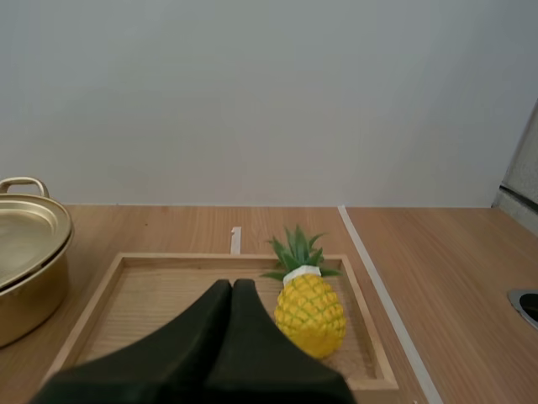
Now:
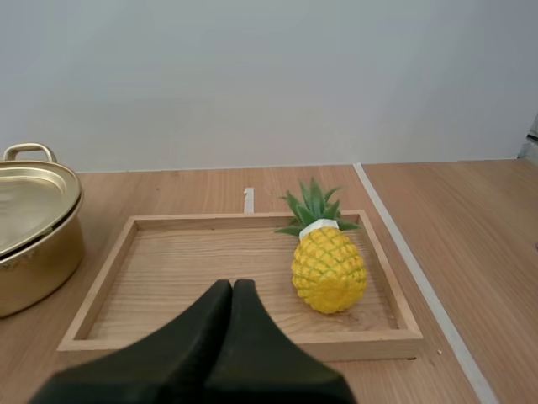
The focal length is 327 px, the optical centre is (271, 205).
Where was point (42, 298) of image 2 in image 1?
[21, 336]
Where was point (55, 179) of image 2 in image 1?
[46, 214]
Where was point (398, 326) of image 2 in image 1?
[375, 375]
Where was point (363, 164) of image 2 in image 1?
[347, 207]
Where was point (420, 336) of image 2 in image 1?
[396, 386]
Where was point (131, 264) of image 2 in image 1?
[116, 302]
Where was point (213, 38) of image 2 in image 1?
[210, 86]
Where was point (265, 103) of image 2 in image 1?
[255, 147]
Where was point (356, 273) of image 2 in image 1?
[335, 322]
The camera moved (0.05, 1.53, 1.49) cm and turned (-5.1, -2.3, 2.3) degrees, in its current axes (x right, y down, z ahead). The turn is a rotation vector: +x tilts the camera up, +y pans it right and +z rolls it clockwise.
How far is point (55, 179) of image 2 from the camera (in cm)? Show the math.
Same point in image 1: (46, 214)
Lens distortion: small
Without the rotation = (46, 214) rotated by (5.1, 2.3, -2.3) degrees = (65, 194)
Parallax in y = 194 - 179 = 15 px
Pixels from centre = 194 - 205 = -11 px
Depth = (focal length * move down - pixels from centre * move ahead) / parallax = (327 * 1.53 - (-11) * 1.49) / 15 = (500.31 - (-16.39)) / 15 = 516.7 / 15 = 34.4 cm
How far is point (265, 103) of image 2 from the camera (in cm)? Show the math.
Same point in image 1: (255, 147)
Lens distortion: small
Without the rotation = (255, 147) rotated by (5.1, 2.3, -2.3) degrees = (265, 117)
Parallax in y = 117 - 103 = 14 px
Pixels from centre = 117 - 205 = -88 px
Depth = (focal length * move down - pixels from centre * move ahead) / parallax = (327 * 1.53 - (-88) * 1.49) / 14 = (500.31 - (-131.12)) / 14 = 631.43 / 14 = 45.1 cm
